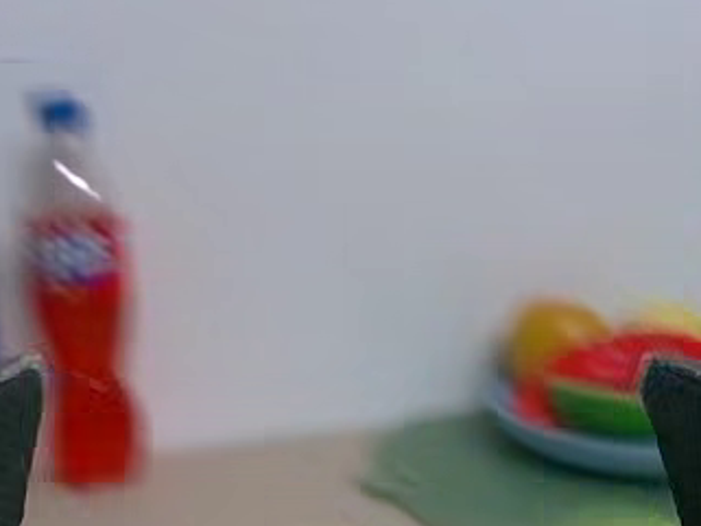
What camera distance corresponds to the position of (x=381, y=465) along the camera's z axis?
55.6cm

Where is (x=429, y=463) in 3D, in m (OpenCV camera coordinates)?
(0.050, 0.129, 0.558)

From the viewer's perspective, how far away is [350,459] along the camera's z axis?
57.3cm

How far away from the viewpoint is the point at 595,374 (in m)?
0.546

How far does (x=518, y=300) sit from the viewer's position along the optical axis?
0.648 metres

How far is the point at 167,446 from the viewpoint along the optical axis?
58.9 centimetres

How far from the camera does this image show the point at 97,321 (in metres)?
0.526

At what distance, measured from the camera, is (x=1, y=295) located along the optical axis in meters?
0.544

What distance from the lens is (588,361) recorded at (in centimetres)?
56.2

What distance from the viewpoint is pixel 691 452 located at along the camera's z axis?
0.096 metres

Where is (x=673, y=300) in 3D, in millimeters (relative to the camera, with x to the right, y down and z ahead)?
(243, 29, 680)
